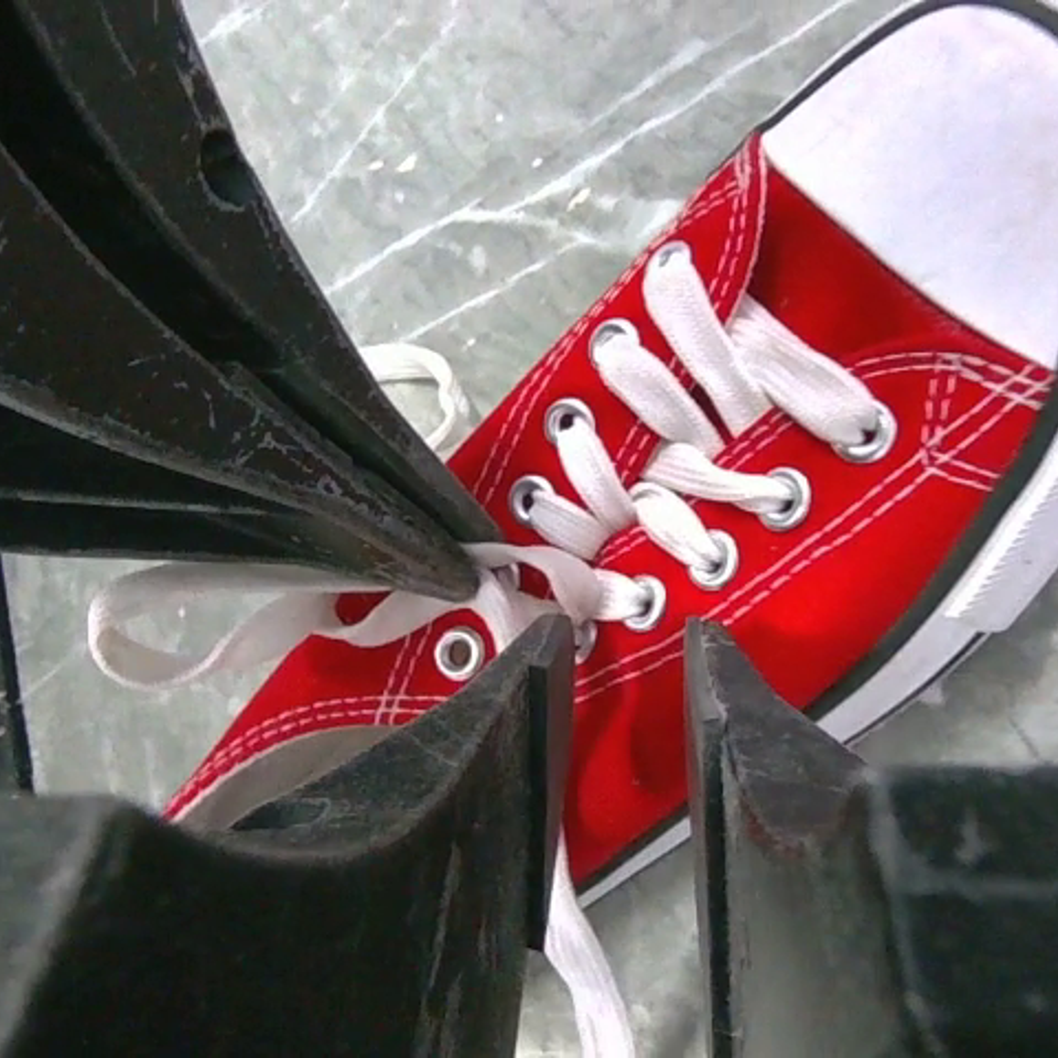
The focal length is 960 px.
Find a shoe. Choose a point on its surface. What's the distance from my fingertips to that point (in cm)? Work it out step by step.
Where the fingertips would meet: pixel (628, 645), depth ≈ 14.9 cm
Shoe: pixel (801, 452), depth ≈ 14.7 cm
Forward = object depth − fingertip depth = 14.7 − 14.9 = -0.2 cm
Right of the fingertips ≈ 2.7 cm
Down from the fingertips ≈ -3.0 cm
Straight-line distance = √(forward² + right² + down²) = √((-0.2)² + 2.7² + (-3.0)²) = 4.0 cm
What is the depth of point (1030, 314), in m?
0.135
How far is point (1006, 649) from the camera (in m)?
0.165
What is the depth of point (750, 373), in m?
0.154
